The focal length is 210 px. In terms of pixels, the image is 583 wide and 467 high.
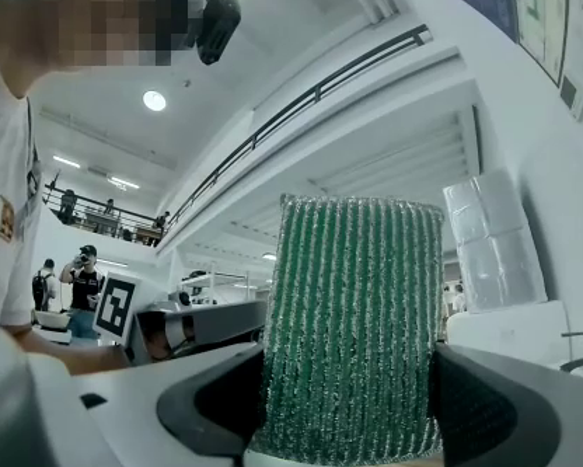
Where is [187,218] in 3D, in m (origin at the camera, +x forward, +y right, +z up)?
(3.775, -1.871, 0.277)

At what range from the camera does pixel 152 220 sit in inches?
236.08

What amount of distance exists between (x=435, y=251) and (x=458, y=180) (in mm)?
3115

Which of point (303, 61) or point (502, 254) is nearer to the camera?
point (502, 254)

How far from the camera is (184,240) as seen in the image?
3.94 metres

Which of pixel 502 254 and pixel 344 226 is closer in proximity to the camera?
pixel 344 226

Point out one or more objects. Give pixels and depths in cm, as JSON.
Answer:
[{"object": "green scrubbing sponge", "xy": [348, 327], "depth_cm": 7.2}]

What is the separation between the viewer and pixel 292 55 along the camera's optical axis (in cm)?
318.5

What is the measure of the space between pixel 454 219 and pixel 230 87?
4620 millimetres

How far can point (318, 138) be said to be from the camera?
174.3 centimetres

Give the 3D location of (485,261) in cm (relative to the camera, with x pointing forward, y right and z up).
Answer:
(67.2, 84.1, -12.1)

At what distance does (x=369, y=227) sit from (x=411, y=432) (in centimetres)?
8.7

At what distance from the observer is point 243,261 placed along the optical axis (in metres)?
5.63

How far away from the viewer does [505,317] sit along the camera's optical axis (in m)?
0.51

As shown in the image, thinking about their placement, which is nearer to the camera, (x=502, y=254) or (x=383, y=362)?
(x=383, y=362)

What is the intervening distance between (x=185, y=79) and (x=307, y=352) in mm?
5197

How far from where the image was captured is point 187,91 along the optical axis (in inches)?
154.11

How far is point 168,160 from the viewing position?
5.56 m
